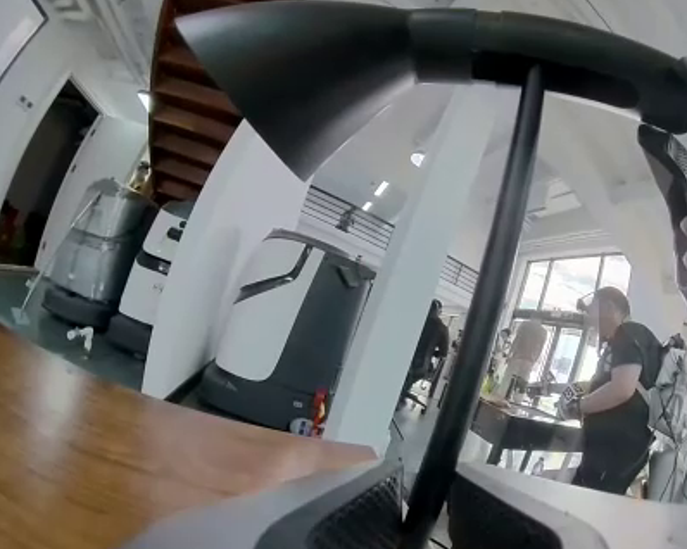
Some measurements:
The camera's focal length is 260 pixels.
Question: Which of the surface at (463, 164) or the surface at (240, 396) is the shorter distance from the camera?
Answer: surface at (463, 164)

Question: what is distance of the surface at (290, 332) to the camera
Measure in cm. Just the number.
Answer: 136

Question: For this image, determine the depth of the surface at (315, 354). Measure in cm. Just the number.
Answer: 134

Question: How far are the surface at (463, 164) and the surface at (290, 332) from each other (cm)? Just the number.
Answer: 117

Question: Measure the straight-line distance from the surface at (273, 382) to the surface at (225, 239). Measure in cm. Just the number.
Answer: 78

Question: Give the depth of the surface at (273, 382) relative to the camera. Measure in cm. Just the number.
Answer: 131

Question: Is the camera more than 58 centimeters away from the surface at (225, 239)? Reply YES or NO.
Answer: YES

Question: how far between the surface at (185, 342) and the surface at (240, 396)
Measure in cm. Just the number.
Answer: 39

